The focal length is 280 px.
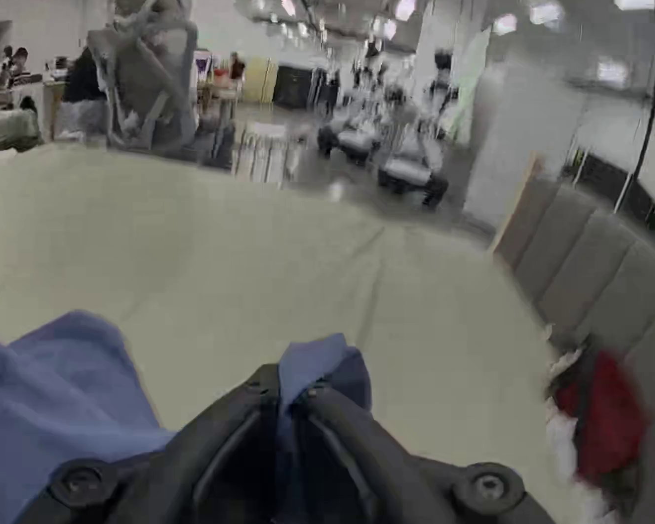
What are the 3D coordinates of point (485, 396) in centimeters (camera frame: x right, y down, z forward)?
(27.3, 22.9, 40.4)

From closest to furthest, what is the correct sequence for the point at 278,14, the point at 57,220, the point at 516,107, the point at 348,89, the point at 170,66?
the point at 57,220 < the point at 170,66 < the point at 516,107 < the point at 348,89 < the point at 278,14

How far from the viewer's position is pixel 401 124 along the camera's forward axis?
3180 millimetres

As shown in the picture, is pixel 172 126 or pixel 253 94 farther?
pixel 253 94

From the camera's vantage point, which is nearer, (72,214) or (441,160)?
(72,214)

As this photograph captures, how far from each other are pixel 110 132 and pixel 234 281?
3.731 ft

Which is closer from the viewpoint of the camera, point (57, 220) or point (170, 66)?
point (57, 220)

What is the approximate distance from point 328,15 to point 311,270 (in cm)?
745.0

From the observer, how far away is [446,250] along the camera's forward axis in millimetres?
829

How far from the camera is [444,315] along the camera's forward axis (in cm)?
55.8

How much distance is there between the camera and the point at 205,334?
365 mm

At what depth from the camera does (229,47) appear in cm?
504.8

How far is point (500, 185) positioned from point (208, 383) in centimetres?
310.4

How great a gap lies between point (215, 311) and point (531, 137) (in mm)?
3146

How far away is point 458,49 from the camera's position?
396.4 centimetres

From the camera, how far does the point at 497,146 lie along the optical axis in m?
2.355

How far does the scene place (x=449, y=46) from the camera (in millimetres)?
3978

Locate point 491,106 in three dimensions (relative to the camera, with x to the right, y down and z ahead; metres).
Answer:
(1.721, -1.520, 2.293)

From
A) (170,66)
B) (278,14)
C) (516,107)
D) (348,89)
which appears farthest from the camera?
(278,14)

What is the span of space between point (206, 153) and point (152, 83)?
0.484 m

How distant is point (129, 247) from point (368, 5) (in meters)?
7.691

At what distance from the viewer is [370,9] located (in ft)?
16.204

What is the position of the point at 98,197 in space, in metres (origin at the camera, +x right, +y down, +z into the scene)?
(-0.587, -0.163, 0.551)
